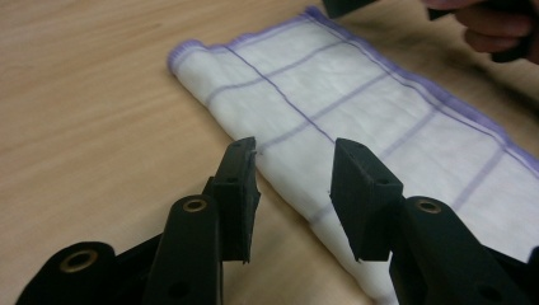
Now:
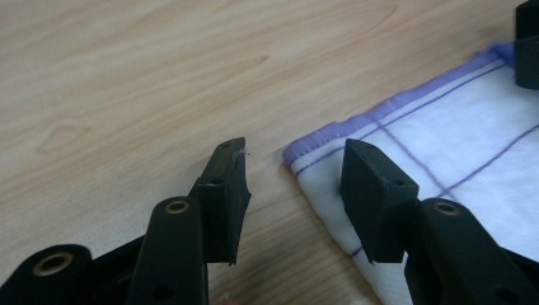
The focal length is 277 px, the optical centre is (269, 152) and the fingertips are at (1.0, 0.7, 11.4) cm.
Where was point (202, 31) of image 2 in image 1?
[114, 11]
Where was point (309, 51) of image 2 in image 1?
[191, 19]
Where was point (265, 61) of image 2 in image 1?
[159, 26]
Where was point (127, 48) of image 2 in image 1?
[58, 22]
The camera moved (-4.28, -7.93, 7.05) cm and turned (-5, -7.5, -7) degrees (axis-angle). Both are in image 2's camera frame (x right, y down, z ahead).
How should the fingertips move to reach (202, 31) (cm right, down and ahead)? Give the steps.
Same point in image 1: (114, 11)
Lens distortion: small
Corrected for the turn = (114, 11) rotated by (5, 7.5, 7) degrees = (171, -27)
Parallax in y = -27 - 31 = -58 px
Pixels from centre = -27 - 152 = -179 px
Depth = (focal length × move down - pixels from centre × move ahead) / parallax = (277 × (-7.93) - (-179) × 7.05) / (-58) = (-2196.61 - (-1261.95)) / (-58) = -934.66 / (-58) = 16.1 cm
Right of the camera = (x - centre x) × depth / focal length = (202 - 269) × 16.1 / 277 = -3.9 cm
Down from the camera = (y - centre y) × depth / focal length = (31 - 152) × 16.1 / 277 = -7.0 cm
Offset = (right, down, depth) - fingertips = (-3.9, -7.0, 16.1) - (1.0, 0.7, 11.4) = (-4.9, -7.7, 4.7) cm
Would closing now pinch that exact spot? no
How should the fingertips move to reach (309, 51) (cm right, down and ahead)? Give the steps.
Same point in image 1: (191, 19)
Lens distortion: small
Corrected for the turn = (191, 19) rotated by (5, 7.5, 7) degrees = (245, -15)
Parallax in y = -15 - 51 = -66 px
Pixels from centre = -15 - 152 = -167 px
Depth = (focal length × move down - pixels from centre × move ahead) / parallax = (277 × (-7.93) - (-167) × 7.05) / (-66) = (-2196.61 - (-1177.35)) / (-66) = -1019.26 / (-66) = 15.4 cm
Right of the camera = (x - centre x) × depth / focal length = (309 - 269) × 15.4 / 277 = 2.2 cm
Down from the camera = (y - centre y) × depth / focal length = (51 - 152) × 15.4 / 277 = -5.6 cm
Offset = (right, down, depth) - fingertips = (2.2, -5.6, 15.4) - (1.0, 0.7, 11.4) = (1.2, -6.3, 4.0) cm
Would closing now pinch that exact spot? no
